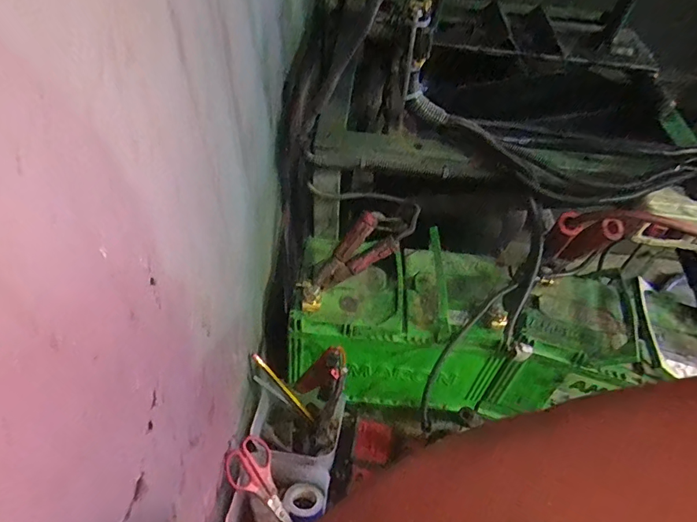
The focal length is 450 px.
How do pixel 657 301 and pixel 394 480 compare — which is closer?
pixel 394 480

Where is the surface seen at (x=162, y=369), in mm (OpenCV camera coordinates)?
(-124, 73, 301)

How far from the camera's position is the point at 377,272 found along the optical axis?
66.3cm

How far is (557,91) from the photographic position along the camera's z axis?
0.806 m

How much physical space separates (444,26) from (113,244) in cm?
75.1

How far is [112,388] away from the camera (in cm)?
24.5

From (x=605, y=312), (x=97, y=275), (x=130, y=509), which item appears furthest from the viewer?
(x=605, y=312)

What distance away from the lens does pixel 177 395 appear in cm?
33.7

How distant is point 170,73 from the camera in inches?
10.69

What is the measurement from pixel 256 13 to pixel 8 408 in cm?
42.1

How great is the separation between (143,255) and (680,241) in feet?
2.086

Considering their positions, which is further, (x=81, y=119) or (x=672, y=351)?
(x=672, y=351)

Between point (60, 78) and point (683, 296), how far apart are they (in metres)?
0.819

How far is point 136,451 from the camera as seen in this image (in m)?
0.284

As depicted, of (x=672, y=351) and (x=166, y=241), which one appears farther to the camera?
(x=672, y=351)

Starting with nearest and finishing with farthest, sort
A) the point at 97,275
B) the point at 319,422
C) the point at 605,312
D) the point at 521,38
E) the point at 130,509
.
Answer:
the point at 97,275
the point at 130,509
the point at 319,422
the point at 605,312
the point at 521,38

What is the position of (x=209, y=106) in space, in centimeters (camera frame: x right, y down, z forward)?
(-10.6, -11.8, 34.4)

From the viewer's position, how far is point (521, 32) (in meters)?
0.793

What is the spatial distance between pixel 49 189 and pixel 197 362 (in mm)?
224

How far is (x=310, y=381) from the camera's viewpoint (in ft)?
1.898

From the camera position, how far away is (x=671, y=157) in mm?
564

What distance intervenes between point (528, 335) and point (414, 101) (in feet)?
1.127

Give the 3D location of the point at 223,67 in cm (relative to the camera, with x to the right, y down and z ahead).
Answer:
(-10.3, -16.0, 37.3)
